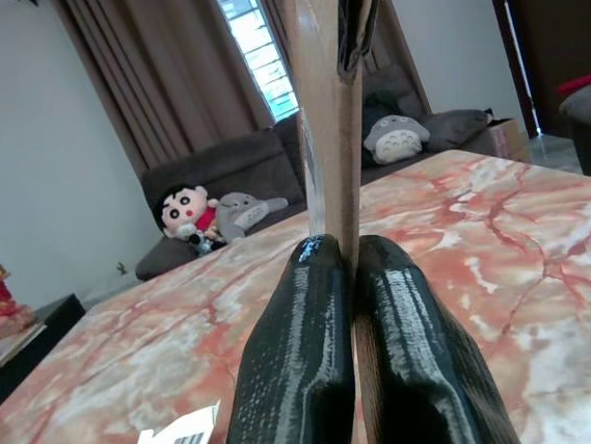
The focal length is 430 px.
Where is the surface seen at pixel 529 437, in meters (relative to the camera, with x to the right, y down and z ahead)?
(0.137, 0.126, 0.243)

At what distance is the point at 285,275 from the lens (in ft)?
0.26

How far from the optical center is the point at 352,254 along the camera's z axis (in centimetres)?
8.7

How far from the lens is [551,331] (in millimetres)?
310

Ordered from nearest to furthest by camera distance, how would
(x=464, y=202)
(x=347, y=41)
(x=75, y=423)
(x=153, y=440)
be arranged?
(x=347, y=41)
(x=153, y=440)
(x=75, y=423)
(x=464, y=202)

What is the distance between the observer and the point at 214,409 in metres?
0.36

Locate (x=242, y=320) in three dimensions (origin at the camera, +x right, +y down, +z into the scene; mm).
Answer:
(-69, 128, 556)

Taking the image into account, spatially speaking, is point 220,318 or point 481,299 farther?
point 220,318

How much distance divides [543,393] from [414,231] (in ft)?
1.09

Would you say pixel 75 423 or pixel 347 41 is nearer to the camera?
pixel 347 41

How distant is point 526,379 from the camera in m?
0.28

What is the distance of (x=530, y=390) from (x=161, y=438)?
0.28 meters

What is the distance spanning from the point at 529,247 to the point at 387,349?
1.401ft

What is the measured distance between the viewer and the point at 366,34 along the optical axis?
0.216ft

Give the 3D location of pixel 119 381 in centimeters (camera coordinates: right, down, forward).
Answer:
(-22.4, 20.3, 54.9)

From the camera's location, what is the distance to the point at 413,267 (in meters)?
0.07

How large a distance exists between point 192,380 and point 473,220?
38.9 centimetres

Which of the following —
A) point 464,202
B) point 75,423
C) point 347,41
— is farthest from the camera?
point 464,202

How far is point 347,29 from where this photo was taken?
66 millimetres

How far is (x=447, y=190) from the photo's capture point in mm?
679

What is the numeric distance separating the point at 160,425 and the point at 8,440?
0.26 m

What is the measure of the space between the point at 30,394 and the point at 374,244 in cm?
73.8

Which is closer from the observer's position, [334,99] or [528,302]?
[334,99]
